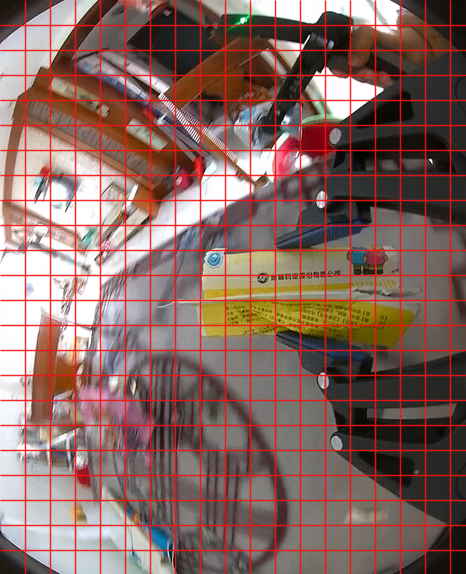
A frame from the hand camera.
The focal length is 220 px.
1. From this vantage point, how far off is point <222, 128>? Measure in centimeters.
228 centimeters, roughly.
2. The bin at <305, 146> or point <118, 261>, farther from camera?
That would be point <118, 261>.
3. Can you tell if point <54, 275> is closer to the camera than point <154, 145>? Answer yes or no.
No
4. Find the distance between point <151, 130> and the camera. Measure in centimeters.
Depth: 176 centimeters.
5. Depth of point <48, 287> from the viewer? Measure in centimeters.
386 centimeters, roughly.
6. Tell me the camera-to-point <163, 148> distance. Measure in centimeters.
Looks like 198 centimeters.
